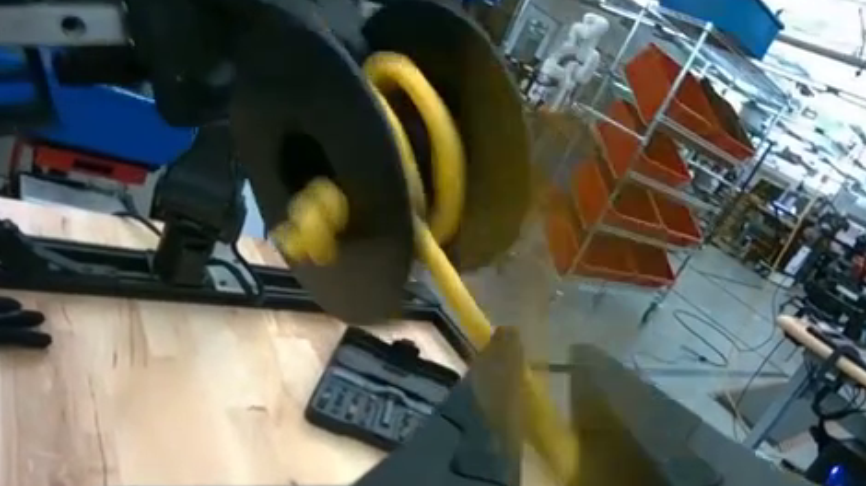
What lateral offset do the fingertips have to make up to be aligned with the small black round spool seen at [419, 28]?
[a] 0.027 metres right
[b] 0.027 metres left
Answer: [b] 0.027 metres left
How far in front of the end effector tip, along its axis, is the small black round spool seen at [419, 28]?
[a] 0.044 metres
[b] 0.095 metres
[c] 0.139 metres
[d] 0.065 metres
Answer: [a] 0.044 metres
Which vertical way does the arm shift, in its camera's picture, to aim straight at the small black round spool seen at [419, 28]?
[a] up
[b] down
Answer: [a] up
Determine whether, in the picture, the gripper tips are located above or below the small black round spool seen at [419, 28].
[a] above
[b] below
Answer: [b] below
